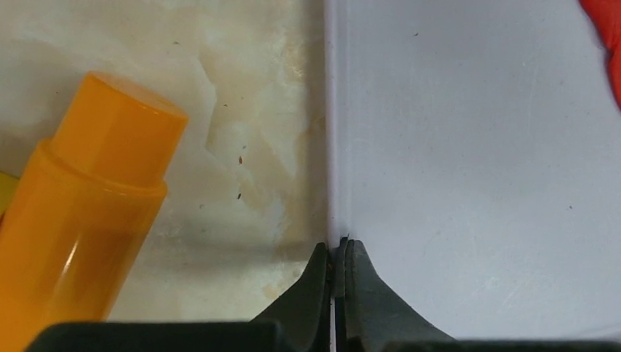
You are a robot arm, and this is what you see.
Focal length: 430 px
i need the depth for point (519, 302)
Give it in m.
around 0.179 meters
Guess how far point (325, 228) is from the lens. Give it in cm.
around 14.9 centimeters
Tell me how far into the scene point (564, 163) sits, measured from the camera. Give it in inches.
around 6.2 inches
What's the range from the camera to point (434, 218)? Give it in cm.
around 15.5 centimeters
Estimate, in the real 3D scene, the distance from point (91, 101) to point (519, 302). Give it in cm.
around 17.6 centimeters
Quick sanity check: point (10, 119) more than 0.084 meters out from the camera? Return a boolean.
true
